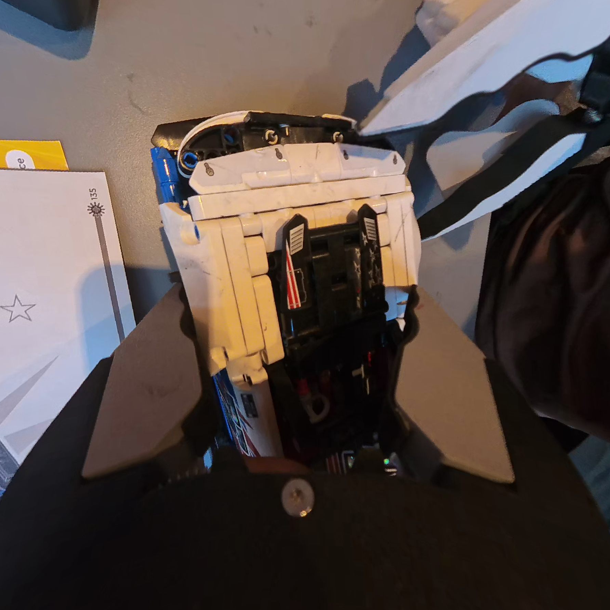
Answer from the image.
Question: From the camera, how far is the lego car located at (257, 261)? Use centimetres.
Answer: 10.7 cm

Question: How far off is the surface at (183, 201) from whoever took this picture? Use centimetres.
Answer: 11.0 cm

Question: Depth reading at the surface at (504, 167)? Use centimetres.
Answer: 14.8 cm

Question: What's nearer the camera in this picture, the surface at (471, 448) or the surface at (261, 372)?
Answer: the surface at (471, 448)

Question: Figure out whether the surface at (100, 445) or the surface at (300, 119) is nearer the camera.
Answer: the surface at (100, 445)

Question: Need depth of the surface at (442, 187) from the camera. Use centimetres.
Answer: 16.9 cm

